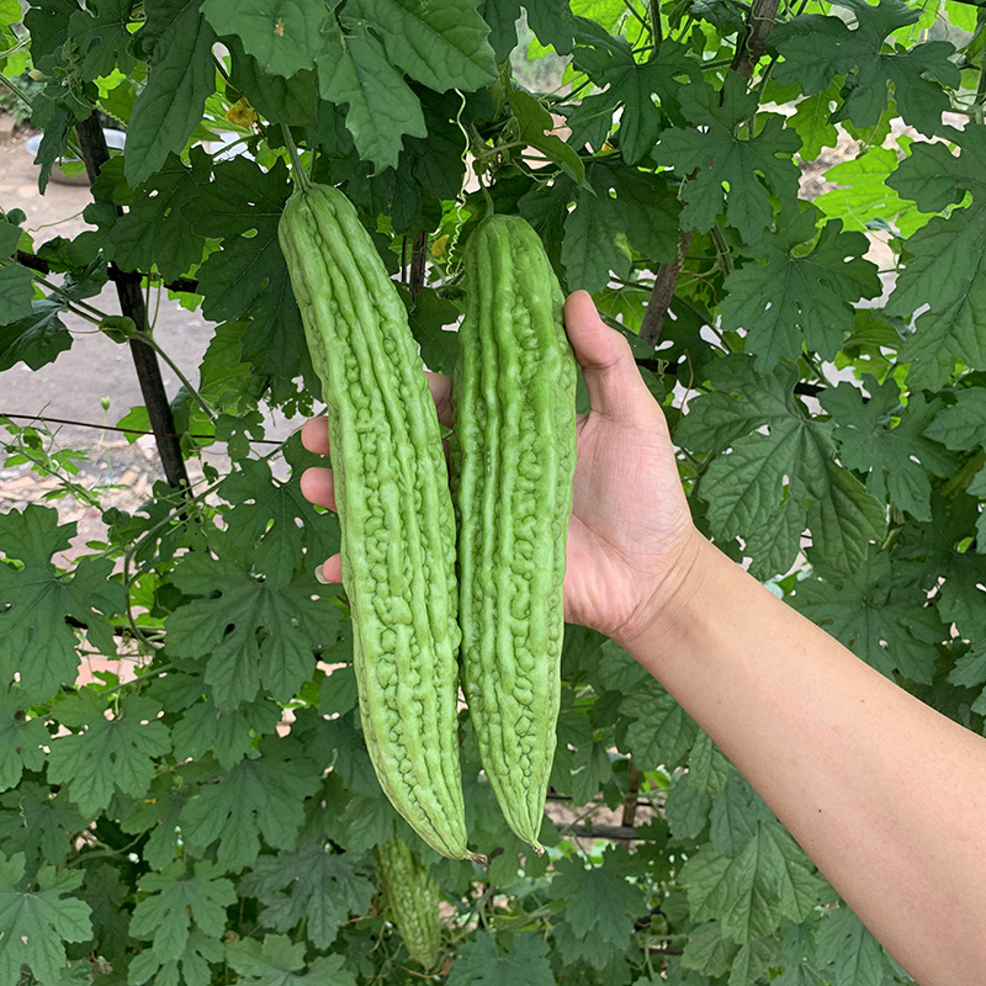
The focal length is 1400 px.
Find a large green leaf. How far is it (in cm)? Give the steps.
Pixel: (778, 472)
Edge pixels: (711, 371), (849, 571)
Span in the image = √((849 - 711)² + (571 - 371)²) = 243 px
True span ≈ 12.6 cm
Depth = focal length × true span / span in the image = 1400 × 12.6 / 243 = 72.6 cm
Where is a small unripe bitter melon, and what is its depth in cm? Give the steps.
Pixel: (411, 900)
Edge pixels: (391, 838), (433, 968)
Span in the image = √((433 - 391)² + (968 - 838)²) = 137 px
True span ≈ 8.7 cm
Depth = focal length × true span / span in the image = 1400 × 8.7 / 137 = 88.9 cm
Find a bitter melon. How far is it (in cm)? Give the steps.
Pixel: (387, 512)
Edge pixels: (333, 191), (441, 852)
Span in the image = √((441 - 333)² + (852 - 191)²) = 670 px
True span ≈ 27.2 cm
Depth = focal length × true span / span in the image = 1400 × 27.2 / 670 = 56.8 cm
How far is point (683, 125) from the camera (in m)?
0.660
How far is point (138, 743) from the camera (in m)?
0.766
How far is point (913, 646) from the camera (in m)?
0.782
